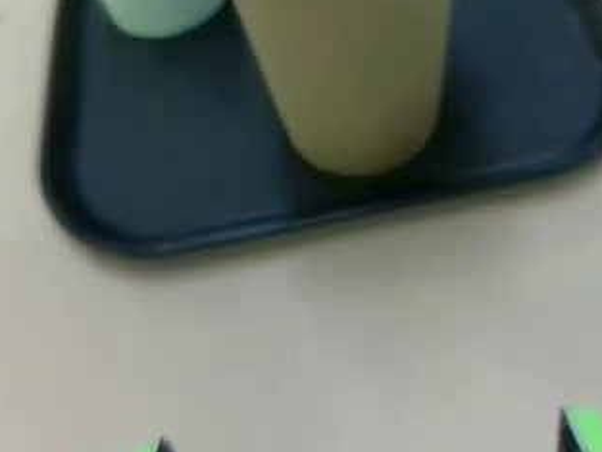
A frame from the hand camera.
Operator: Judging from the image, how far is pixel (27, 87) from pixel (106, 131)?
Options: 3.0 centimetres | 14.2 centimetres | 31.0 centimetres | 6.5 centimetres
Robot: 6.5 centimetres
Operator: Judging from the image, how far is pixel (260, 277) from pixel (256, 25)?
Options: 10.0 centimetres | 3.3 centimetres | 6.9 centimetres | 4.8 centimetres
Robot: 10.0 centimetres
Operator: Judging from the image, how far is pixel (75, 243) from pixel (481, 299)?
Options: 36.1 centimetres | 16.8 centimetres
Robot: 16.8 centimetres
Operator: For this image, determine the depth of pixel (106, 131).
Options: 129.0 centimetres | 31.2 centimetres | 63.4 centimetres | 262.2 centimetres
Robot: 31.2 centimetres
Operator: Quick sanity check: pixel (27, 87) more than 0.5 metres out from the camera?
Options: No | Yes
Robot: No
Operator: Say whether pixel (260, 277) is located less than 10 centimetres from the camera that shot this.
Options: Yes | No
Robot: No
